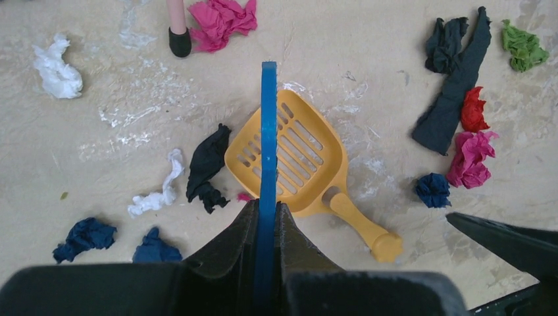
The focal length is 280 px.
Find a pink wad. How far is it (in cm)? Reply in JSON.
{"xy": [222, 18], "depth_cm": 25.7}
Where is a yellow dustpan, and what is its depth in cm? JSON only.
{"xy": [312, 161], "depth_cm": 31.6}
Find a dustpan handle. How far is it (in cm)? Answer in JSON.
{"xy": [384, 243], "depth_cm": 32.8}
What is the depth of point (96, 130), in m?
0.27
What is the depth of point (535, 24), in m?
0.36
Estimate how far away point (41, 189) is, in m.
0.26
